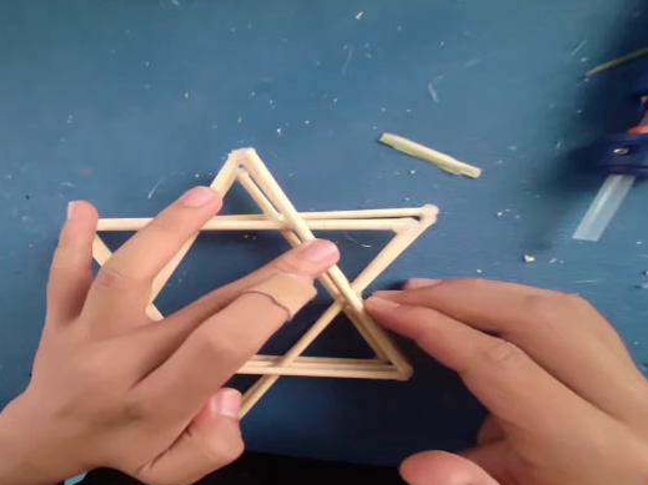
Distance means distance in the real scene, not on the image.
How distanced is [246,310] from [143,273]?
1.58 inches

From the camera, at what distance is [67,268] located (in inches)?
5.40

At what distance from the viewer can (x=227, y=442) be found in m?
0.130

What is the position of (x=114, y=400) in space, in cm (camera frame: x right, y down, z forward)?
(-6.9, 7.1, 11.7)

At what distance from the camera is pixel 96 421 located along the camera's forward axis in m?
0.122

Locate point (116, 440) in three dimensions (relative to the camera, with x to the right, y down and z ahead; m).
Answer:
(-0.074, 0.099, 0.125)

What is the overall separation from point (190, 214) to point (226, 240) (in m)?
0.058

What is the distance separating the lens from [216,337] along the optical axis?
11.0 centimetres

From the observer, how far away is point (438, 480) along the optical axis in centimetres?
11.6

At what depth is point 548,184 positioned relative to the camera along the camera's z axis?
0.211 meters

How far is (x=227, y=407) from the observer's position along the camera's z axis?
145mm

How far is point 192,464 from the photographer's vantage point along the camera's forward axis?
12.6 cm

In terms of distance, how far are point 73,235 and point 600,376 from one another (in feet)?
0.621

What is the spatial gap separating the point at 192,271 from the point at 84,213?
2.65 inches

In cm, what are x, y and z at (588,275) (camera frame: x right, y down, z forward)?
(10.7, 2.2, 22.1)

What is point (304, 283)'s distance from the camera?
138 mm
